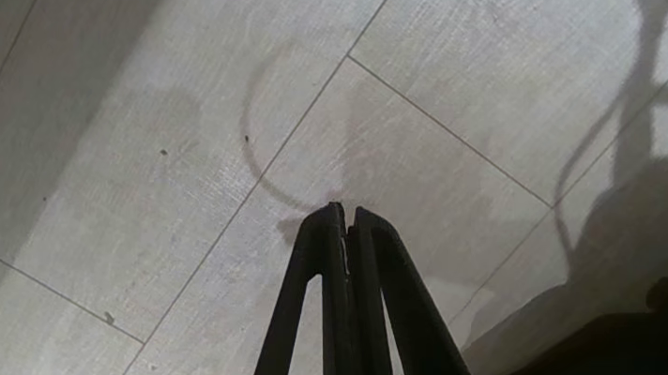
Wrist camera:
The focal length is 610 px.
Relative to the camera, pixel (x=439, y=82) sits at a depth of 44.9 cm.
distance from pixel (x=115, y=165) to pixel (x=268, y=242) is roughly 13.0 cm
From the lens, pixel (x=602, y=44) is about 44.7 cm away.
